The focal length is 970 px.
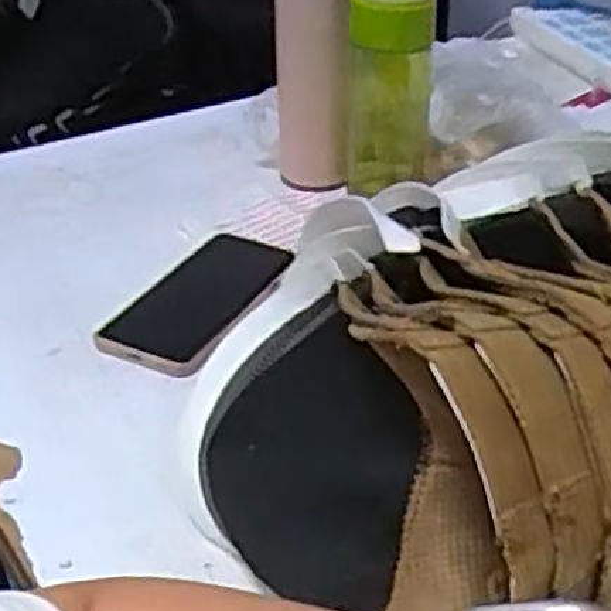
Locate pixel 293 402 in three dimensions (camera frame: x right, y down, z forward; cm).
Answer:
(-0.6, 5.2, 52.5)

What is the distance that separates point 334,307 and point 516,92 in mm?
349

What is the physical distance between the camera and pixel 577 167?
0.522m

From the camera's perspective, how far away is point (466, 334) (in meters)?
0.408

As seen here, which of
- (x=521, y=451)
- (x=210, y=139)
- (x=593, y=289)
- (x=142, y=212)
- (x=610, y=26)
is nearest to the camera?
(x=521, y=451)

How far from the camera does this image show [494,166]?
1.782ft

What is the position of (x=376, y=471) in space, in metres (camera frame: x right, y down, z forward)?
(0.036, 0.084, 0.487)

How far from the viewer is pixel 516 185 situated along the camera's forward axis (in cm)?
53.5

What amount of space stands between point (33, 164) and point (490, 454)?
660 millimetres

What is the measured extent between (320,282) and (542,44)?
818mm

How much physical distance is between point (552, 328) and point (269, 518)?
18.6 centimetres

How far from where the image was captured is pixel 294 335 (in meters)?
0.544

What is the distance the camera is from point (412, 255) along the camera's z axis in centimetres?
46.9

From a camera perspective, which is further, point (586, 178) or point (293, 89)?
point (293, 89)

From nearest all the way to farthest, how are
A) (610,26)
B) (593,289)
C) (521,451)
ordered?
(521,451), (593,289), (610,26)

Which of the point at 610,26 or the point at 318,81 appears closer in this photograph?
the point at 318,81

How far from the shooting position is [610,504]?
39.6 cm

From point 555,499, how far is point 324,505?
0.148m

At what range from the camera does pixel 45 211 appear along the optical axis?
88.6cm

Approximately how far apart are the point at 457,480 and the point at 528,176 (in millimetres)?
176

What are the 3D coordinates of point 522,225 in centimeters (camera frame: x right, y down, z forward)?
(11.6, -4.3, 51.3)

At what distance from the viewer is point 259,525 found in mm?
506

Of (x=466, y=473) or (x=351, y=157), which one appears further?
(x=351, y=157)
